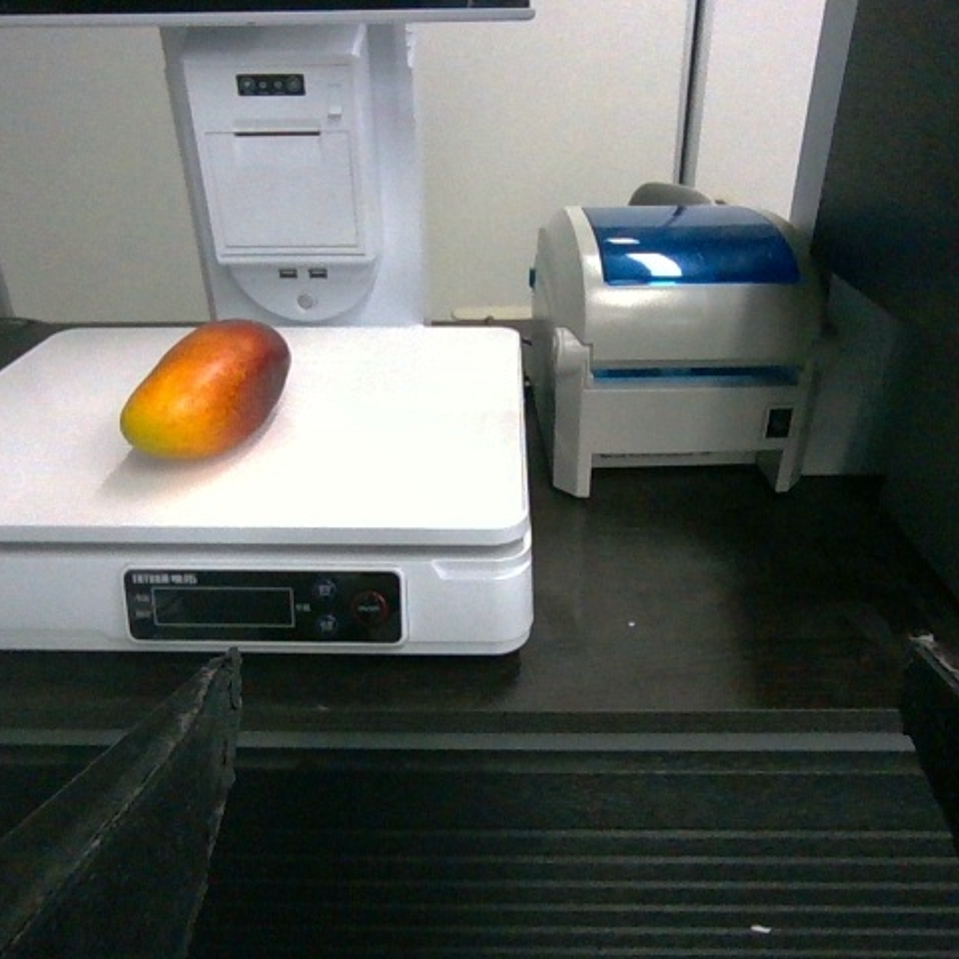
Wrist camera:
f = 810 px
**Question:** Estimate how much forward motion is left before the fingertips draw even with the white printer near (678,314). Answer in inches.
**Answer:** 16.3

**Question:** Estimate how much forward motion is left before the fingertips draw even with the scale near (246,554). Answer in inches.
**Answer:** 9.2

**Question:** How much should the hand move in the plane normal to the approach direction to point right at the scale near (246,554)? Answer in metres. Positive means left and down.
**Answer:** [0.124, 0.141]

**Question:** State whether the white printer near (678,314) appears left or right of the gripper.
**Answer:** right

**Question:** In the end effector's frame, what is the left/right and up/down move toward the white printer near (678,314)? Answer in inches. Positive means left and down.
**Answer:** [-4.1, 3.3]

